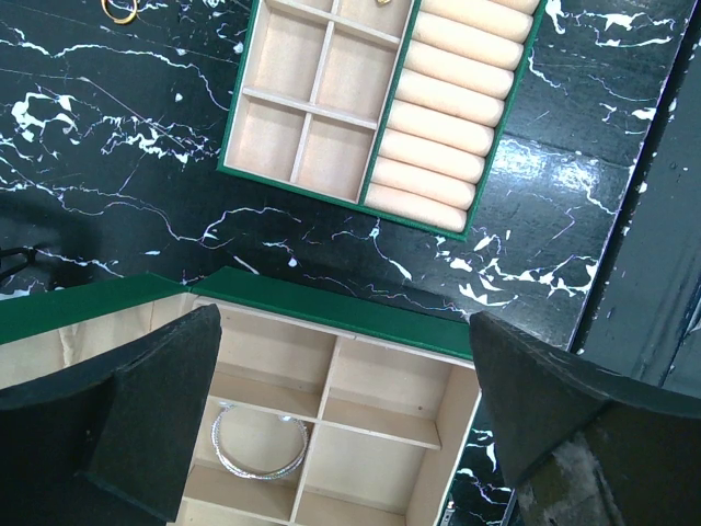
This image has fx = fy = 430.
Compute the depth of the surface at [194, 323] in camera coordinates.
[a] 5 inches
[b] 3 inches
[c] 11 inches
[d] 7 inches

[a] 5 inches

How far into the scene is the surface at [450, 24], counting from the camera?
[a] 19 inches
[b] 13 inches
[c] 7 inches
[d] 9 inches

[d] 9 inches

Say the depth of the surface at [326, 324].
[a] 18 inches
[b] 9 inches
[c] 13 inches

[b] 9 inches

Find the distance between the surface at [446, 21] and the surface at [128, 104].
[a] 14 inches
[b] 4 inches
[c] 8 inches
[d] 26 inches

[c] 8 inches

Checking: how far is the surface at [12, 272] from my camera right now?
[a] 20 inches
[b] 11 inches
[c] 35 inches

[b] 11 inches

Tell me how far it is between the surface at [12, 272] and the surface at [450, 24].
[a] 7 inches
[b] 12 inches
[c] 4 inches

[b] 12 inches

